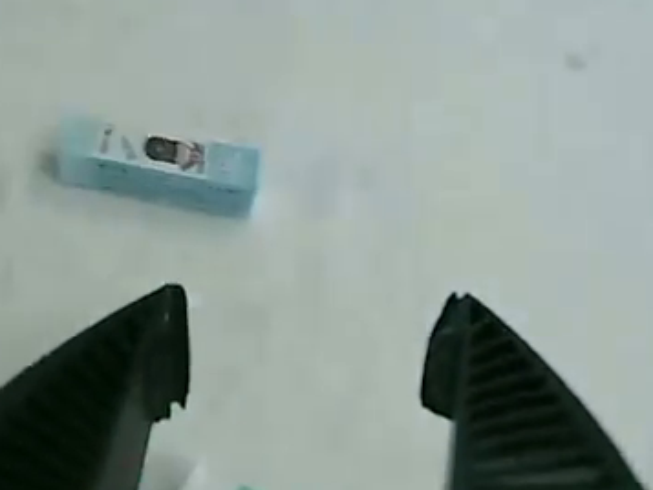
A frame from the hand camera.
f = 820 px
Operator: Which of these is closer to the viewer: the small blue box seen at [158, 163] or point [503, 106]?
Options: the small blue box seen at [158, 163] | point [503, 106]
Robot: the small blue box seen at [158, 163]
Operator: Which of these is closer to the viewer: point [516, 123] or point [396, 373]?
Options: point [396, 373] | point [516, 123]
Robot: point [396, 373]
Operator: I'd like the distance from the camera to point [474, 269].
Options: 58 cm | 118 cm | 28 cm
Robot: 28 cm
